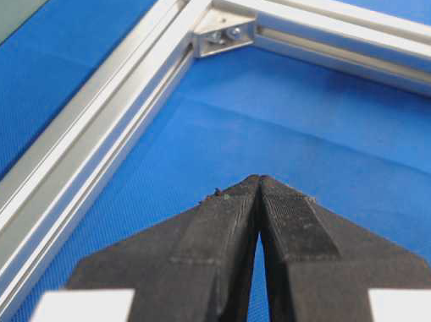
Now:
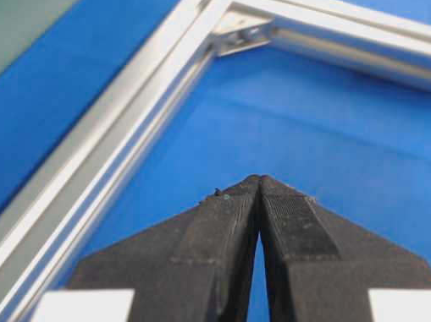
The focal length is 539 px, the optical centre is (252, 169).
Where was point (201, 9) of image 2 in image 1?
[180, 7]
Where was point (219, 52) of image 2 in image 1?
[199, 53]
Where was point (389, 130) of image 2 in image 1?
[379, 136]
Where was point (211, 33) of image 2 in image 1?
[191, 32]
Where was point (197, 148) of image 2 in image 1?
[175, 155]
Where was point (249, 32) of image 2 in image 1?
[231, 31]
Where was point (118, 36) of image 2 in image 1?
[92, 36]
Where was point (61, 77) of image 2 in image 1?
[30, 79]
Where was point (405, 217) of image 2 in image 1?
[396, 230]
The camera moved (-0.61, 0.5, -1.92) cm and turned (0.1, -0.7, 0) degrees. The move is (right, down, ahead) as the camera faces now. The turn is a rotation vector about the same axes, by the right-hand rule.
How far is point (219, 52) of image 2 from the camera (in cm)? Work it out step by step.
Same point in image 1: (199, 53)
Lens distortion: small
With the camera's turn undone = (199, 53) rotated by (-0.1, 0.7, 0) degrees = (206, 54)
Disparity in x = 206 − 219 = -13 px
Pixels from centre = 206 − 252 = -46 px
Depth = (focal length × move right − pixels from centre × move ahead) / disparity = (539 × (-0.61) − (-46) × (-1.92)) / (-13) = (-328.79 − 88.32) / (-13) = -417.11 / (-13) = 32.1 cm
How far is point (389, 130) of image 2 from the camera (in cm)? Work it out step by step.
Same point in image 1: (379, 136)
Lens distortion: small
With the camera's turn undone = (379, 136) rotated by (-0.1, 0.7, 0) degrees = (386, 137)
Disparity in y = 137 − 130 = 7 px, too small to triangulate
Depth by eye ≈ 30.8 cm
